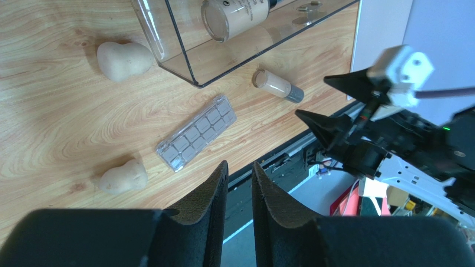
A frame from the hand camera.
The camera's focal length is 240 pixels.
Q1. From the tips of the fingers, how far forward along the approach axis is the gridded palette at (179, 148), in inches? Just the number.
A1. 4.9

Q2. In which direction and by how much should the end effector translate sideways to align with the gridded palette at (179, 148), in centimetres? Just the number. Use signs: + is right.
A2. -8.9

